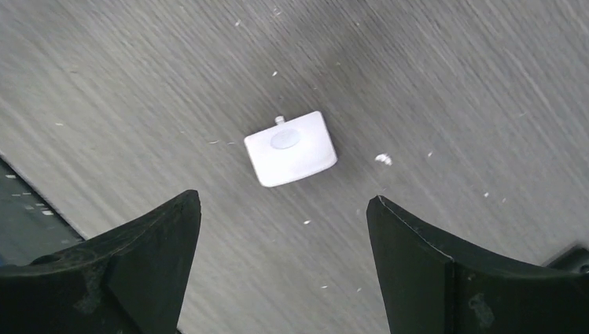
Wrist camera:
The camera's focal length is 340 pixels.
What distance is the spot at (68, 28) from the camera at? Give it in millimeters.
about 195 mm

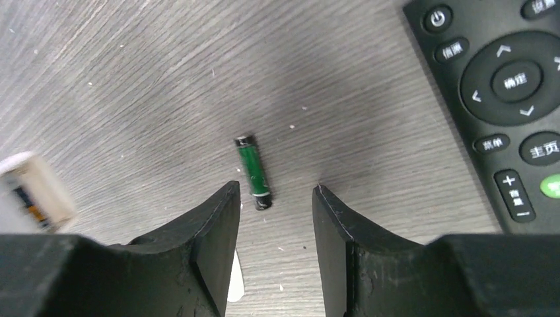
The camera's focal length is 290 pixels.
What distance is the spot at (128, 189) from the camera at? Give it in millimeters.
about 219 mm

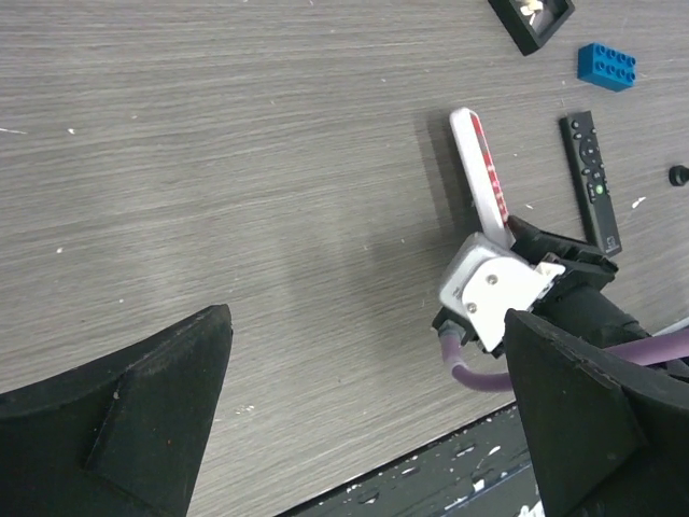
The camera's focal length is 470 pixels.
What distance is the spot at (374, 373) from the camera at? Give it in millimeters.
about 371 mm

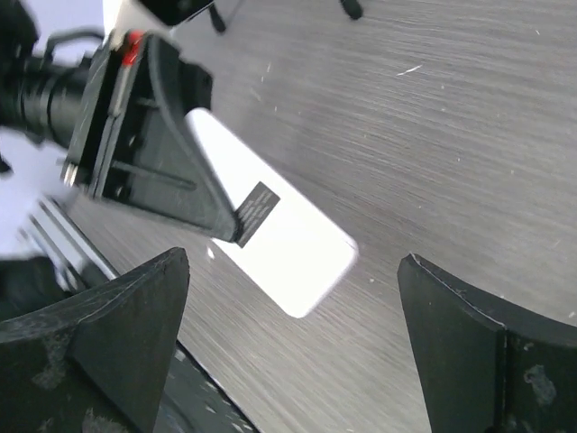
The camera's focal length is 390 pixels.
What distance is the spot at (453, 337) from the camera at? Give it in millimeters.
about 96 mm

